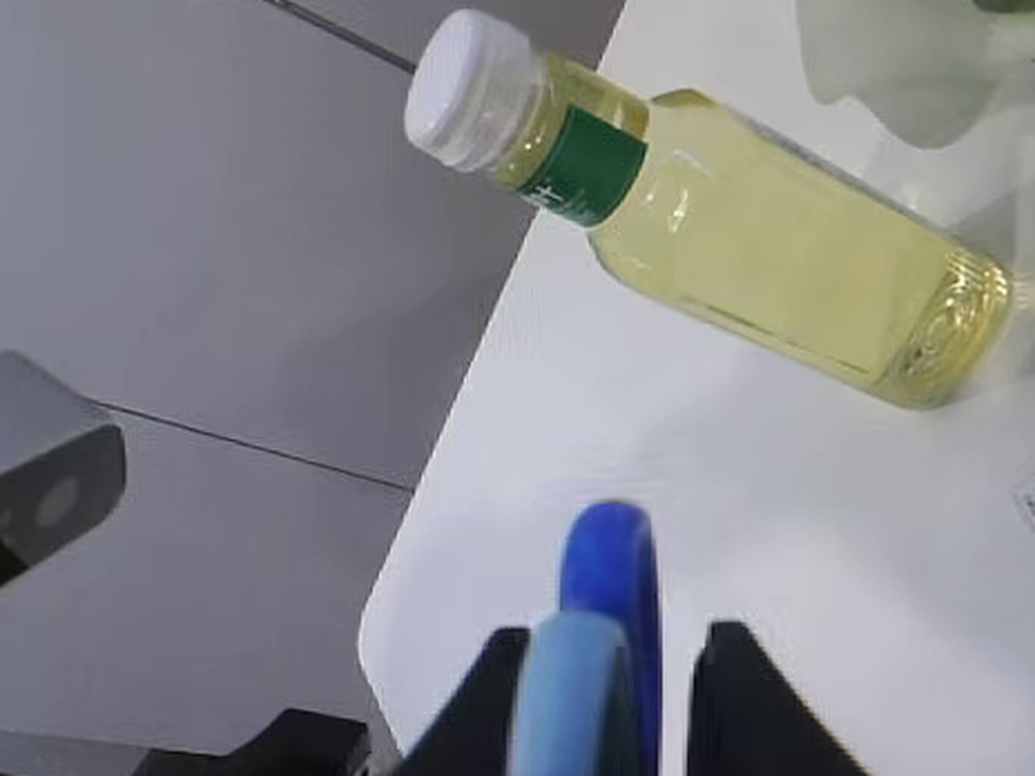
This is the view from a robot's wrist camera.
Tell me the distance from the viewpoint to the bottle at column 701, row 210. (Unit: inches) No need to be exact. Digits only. 13
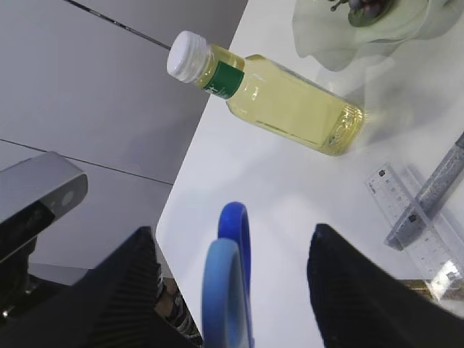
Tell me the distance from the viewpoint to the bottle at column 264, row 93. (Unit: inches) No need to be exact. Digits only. 13
